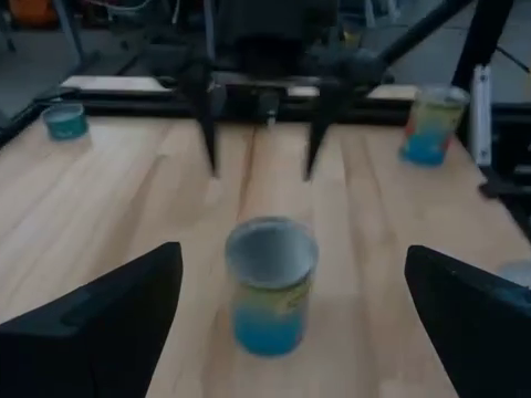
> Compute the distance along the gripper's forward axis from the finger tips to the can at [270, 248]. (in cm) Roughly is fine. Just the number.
14
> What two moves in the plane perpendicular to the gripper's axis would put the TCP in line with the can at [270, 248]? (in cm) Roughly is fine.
left 1, then down 7
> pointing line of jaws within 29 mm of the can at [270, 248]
No.
